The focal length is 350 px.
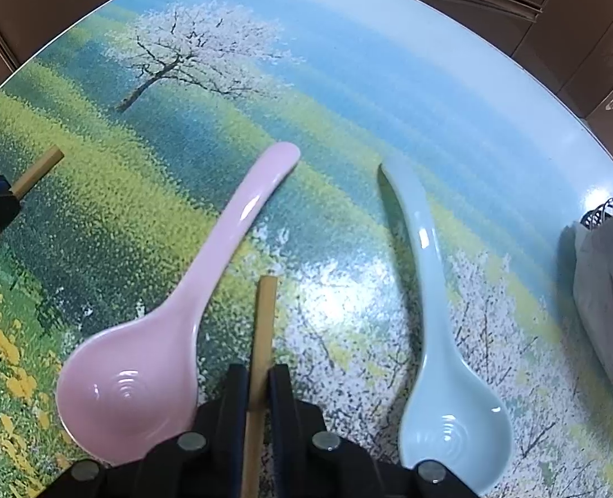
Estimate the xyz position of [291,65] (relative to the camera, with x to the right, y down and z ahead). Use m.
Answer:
(-0.006, -0.108, 0.182)

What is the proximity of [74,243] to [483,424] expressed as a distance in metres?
0.190

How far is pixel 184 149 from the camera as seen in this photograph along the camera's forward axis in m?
0.154

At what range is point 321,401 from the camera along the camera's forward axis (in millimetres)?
124

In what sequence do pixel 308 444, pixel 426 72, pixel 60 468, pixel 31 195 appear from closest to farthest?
pixel 308 444
pixel 60 468
pixel 31 195
pixel 426 72

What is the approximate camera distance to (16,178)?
0.139 meters

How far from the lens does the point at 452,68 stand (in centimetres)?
20.4

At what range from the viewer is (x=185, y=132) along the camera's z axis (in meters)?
0.158

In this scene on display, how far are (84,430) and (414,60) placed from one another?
0.263 m

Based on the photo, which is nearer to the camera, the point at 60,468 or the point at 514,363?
the point at 60,468

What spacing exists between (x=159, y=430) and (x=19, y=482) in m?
0.094

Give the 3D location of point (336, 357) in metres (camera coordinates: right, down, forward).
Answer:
(0.013, 0.042, 0.130)

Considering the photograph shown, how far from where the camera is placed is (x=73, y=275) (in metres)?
0.127

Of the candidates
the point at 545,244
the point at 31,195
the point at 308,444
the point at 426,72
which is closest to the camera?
the point at 308,444

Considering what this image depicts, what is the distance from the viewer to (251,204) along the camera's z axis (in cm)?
13.1

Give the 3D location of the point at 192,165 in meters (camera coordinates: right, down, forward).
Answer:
(-0.052, -0.040, 0.152)

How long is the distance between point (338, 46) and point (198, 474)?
0.229 meters

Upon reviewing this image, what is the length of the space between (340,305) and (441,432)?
0.213 feet

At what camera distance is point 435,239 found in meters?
0.137

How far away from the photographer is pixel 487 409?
0.112 meters

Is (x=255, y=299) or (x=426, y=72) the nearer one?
(x=255, y=299)

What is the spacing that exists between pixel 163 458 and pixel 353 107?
17.7 centimetres

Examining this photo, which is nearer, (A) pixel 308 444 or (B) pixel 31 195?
(A) pixel 308 444
